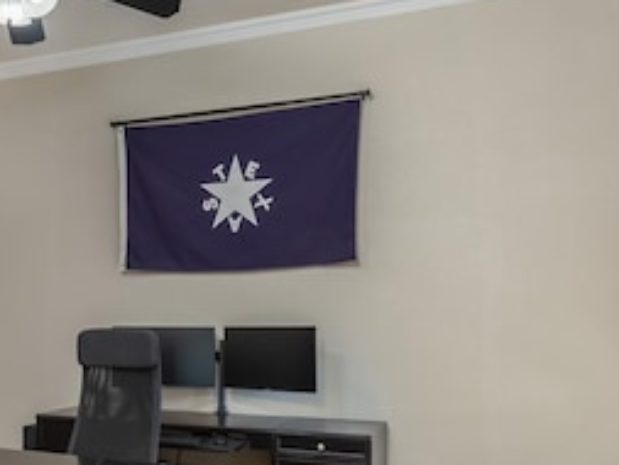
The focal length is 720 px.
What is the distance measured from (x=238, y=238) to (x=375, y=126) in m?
0.98

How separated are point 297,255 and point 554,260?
4.32ft

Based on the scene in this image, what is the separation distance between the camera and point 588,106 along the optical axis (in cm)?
386

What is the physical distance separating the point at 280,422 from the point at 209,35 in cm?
233

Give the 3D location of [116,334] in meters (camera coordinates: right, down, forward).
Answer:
(-0.88, 0.46, 3.14)

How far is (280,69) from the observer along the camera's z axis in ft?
14.2

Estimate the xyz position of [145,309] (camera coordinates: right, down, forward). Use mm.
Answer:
(-1040, 490, 4385)

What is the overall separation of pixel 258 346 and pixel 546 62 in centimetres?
206

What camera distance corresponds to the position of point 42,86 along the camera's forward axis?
189 inches

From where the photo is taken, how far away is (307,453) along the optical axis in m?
3.46

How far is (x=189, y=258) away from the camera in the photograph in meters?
4.31

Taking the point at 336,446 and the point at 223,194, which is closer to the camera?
the point at 336,446

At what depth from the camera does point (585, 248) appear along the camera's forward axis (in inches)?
149

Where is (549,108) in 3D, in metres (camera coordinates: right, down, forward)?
(1.16, -0.59, 3.91)

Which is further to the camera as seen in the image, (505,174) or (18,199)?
(18,199)

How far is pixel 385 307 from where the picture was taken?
3991 millimetres

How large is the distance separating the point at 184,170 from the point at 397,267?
4.61 feet

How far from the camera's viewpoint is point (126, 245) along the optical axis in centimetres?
443

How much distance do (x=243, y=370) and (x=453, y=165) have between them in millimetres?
1576

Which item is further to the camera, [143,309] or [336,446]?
[143,309]

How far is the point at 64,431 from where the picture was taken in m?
3.77
